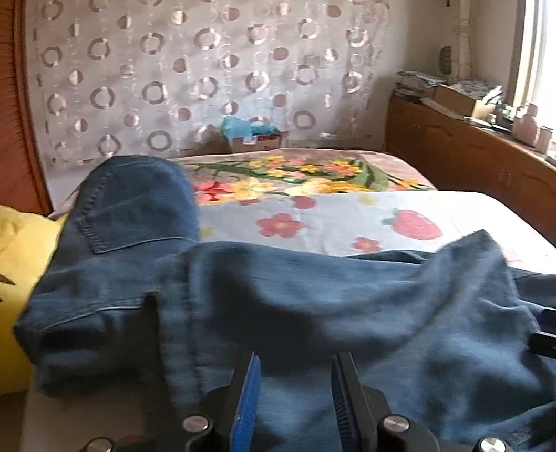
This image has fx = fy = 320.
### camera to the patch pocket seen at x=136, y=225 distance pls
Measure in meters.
0.288 m.

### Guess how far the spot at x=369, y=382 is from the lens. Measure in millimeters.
Its depth is about 153 mm.

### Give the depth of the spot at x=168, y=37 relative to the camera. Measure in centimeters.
I'd say 159.2 cm.

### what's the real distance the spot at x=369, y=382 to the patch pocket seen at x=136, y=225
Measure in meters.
approx 0.244 m

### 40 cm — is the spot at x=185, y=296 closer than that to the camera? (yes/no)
yes

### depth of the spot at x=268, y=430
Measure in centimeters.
Maybe 12.8 cm.

